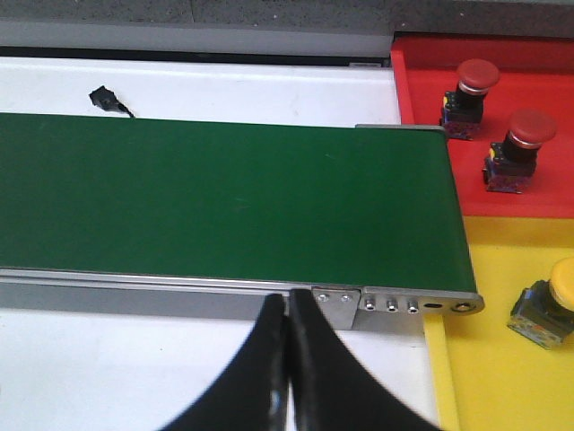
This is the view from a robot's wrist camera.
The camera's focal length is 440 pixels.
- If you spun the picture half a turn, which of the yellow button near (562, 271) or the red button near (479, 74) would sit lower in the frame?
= the red button
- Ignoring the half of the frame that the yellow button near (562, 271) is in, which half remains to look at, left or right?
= left
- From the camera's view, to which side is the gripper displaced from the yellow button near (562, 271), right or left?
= left
